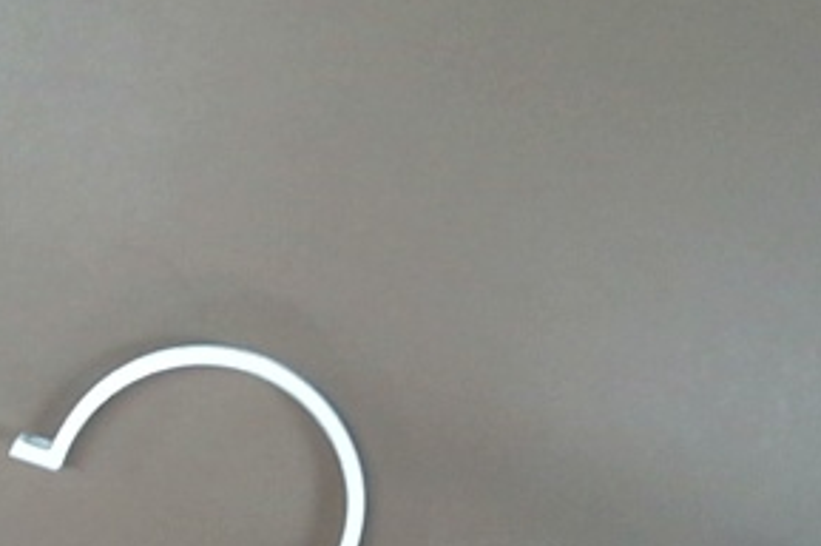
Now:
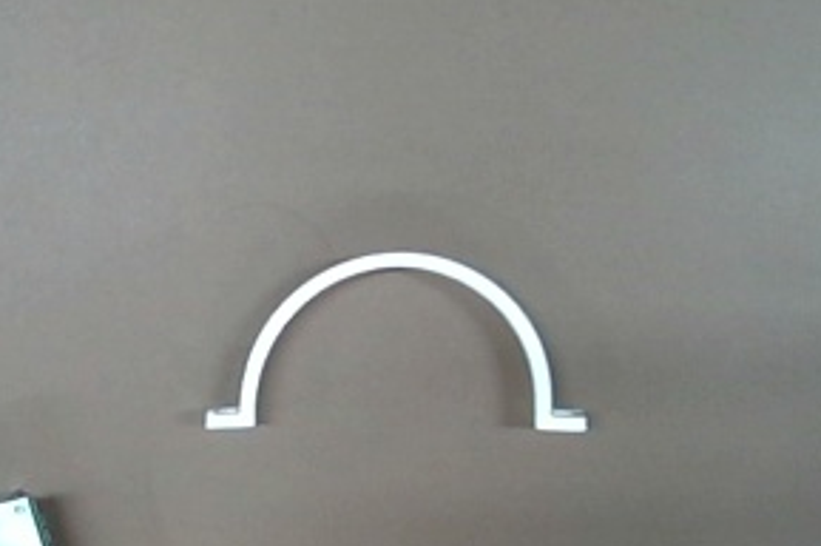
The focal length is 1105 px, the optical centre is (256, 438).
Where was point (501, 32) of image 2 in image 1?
[446, 193]
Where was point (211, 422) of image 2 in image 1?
[18, 447]
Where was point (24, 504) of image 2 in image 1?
out of view
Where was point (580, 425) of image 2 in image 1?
out of view
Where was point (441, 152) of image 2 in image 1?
[345, 280]
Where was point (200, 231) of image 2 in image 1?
[82, 256]
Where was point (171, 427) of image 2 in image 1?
out of view
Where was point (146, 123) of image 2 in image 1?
[71, 128]
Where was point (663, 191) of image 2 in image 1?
[532, 405]
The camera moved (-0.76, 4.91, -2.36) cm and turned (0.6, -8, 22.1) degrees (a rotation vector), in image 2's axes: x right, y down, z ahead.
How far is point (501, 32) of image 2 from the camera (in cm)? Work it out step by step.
Match in image 1: (446, 193)
Lens distortion: small
Without the rotation = (446, 193) rotated by (-0.6, 8, -22.1) degrees = (497, 114)
Parallax in y = 114 - 32 = 82 px
Pixels from centre = 114 - 438 = -324 px
Depth = (focal length × move down - pixels from centre × move ahead) / parallax = (1105 × 4.91 - (-324) × (-2.36)) / 82 = (5425.55 - 764.64) / 82 = 4660.91 / 82 = 56.8 cm
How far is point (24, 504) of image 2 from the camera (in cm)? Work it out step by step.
Match in image 1: out of view, so can't triangulate
Estimated depth ≈ 58.3 cm
